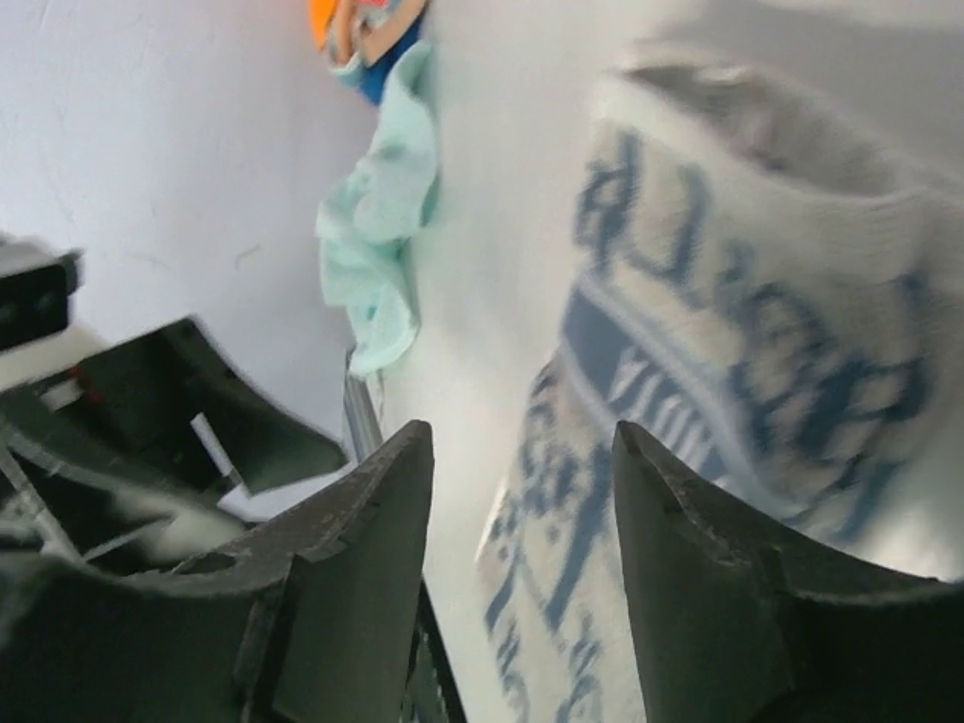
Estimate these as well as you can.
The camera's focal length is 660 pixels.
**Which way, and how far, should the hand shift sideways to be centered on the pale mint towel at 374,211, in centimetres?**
10.7 cm left or so.

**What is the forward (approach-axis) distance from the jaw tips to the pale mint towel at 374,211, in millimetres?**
Roughly 289 mm ahead of the tips.

